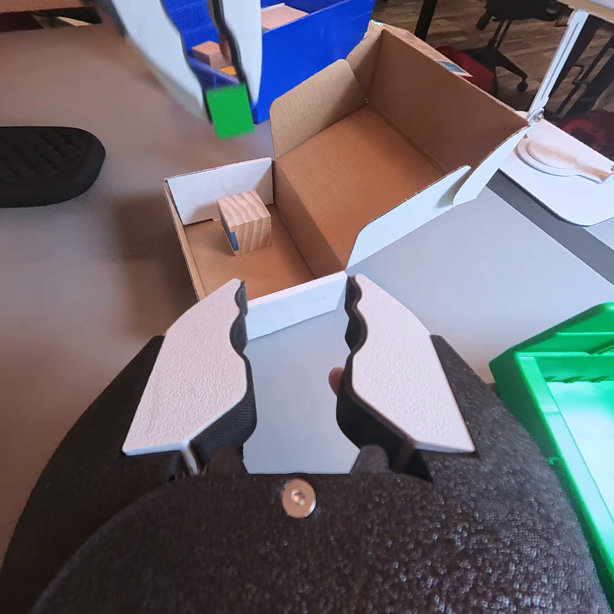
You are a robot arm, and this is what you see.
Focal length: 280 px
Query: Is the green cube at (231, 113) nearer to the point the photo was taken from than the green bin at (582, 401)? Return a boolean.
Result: True
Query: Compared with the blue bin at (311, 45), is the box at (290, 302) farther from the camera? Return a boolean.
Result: False
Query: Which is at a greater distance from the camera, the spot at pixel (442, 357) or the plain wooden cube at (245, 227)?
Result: plain wooden cube at (245, 227)
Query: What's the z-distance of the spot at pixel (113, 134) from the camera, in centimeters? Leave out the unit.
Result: 36
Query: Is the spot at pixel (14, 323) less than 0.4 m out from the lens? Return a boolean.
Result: True
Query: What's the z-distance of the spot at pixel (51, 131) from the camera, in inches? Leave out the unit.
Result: 13
